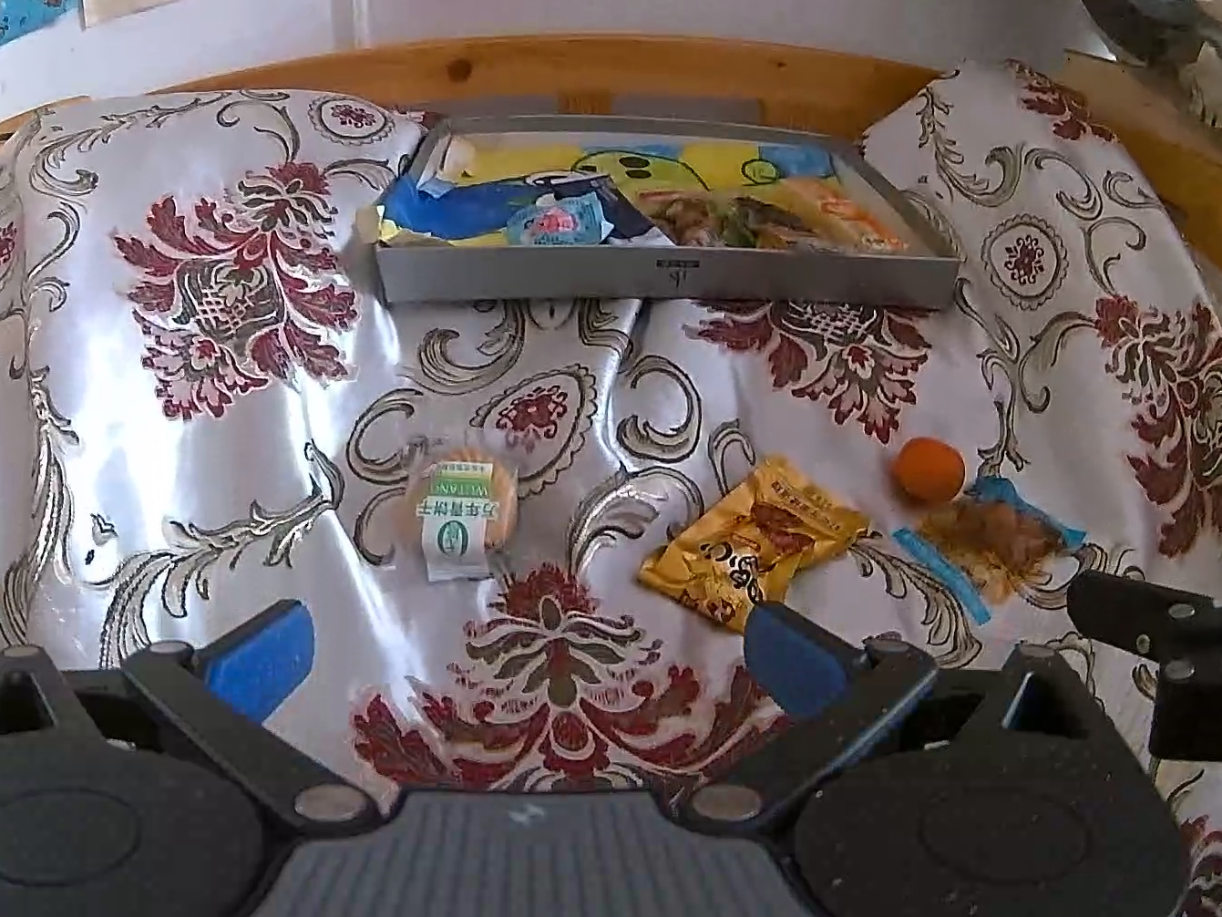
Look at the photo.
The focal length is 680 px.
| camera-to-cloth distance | 253 millimetres |
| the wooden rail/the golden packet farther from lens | The wooden rail |
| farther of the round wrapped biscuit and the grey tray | The grey tray |
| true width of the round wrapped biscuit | 42 millimetres |
